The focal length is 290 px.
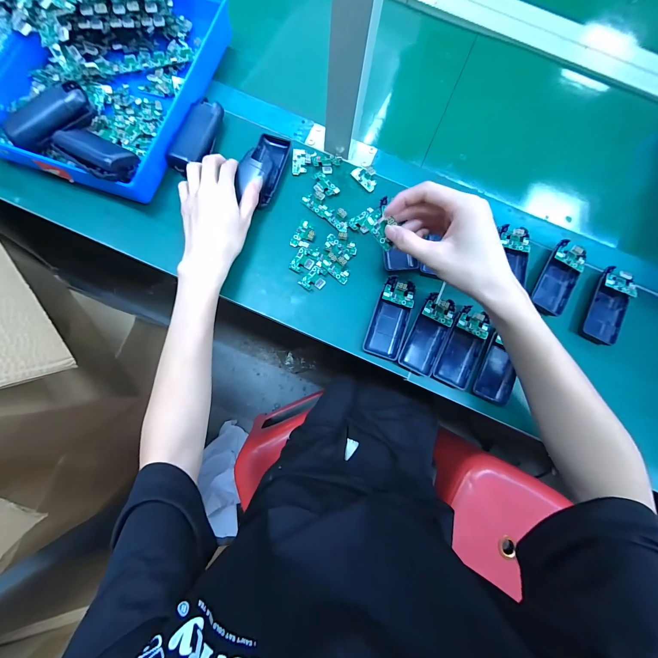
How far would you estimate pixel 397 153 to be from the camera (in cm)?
43.3

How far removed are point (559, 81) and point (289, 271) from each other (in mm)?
574

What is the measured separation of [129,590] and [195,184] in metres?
0.388

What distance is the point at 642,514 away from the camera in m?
0.252

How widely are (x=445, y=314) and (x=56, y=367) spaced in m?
0.495

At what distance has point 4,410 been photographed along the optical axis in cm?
35.8

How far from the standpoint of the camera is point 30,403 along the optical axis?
388 mm

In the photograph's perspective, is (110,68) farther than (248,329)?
No

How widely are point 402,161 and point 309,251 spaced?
0.654 feet

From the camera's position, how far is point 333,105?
343 millimetres

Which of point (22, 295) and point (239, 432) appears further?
point (239, 432)

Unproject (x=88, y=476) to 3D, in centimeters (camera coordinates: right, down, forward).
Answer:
(-56.5, 34.5, 68.1)

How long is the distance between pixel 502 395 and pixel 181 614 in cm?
38.1

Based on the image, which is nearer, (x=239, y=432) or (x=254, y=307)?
(x=254, y=307)

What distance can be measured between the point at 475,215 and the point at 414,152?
0.254m

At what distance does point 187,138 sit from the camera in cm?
39.4

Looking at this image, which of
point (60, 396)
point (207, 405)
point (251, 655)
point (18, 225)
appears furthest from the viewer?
point (18, 225)

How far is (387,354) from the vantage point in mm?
363

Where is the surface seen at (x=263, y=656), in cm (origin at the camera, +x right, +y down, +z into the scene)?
(-5.2, 26.0, 23.1)

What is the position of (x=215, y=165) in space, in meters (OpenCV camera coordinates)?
(-0.138, -0.199, 0.354)

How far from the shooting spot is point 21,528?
1.046 ft

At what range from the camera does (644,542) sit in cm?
23.8

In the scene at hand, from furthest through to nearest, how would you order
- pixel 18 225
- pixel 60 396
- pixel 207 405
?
pixel 18 225
pixel 60 396
pixel 207 405
